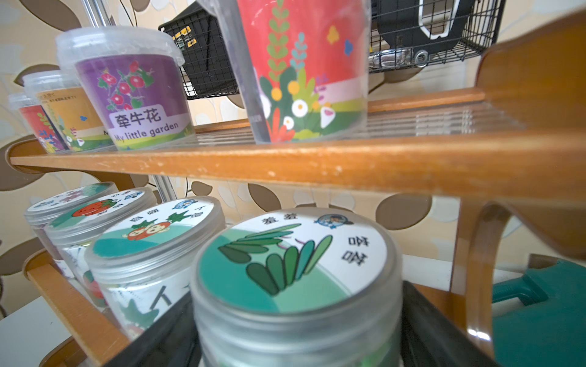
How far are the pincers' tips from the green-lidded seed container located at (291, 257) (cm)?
3.5

